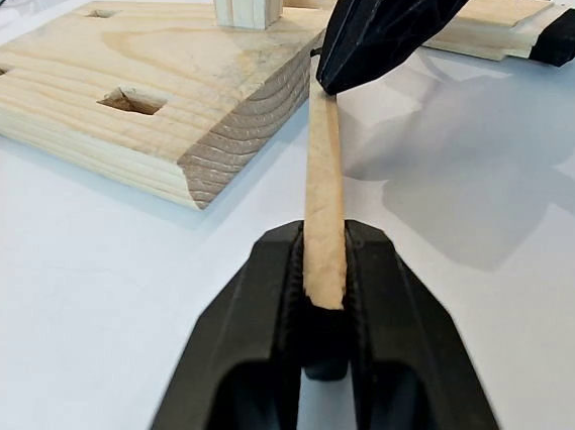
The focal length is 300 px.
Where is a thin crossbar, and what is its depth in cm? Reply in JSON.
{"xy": [321, 164], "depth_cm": 9.8}
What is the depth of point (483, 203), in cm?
12.0
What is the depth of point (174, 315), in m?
0.10
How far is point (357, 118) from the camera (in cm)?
16.1
